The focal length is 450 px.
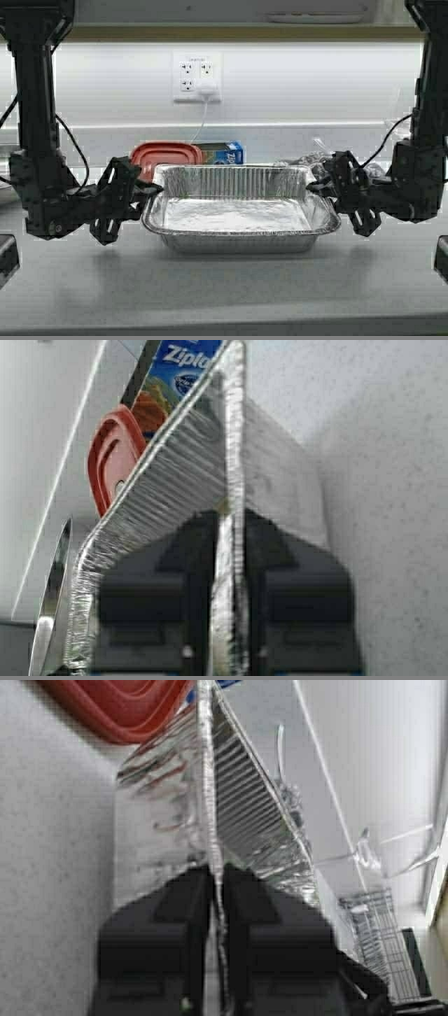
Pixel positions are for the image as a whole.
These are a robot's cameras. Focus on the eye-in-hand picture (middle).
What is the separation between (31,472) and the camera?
572mm

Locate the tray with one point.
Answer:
(182, 458)

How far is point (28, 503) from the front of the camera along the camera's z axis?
0.634 metres

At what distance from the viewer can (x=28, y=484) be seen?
593 millimetres

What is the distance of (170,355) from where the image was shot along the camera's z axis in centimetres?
40.8
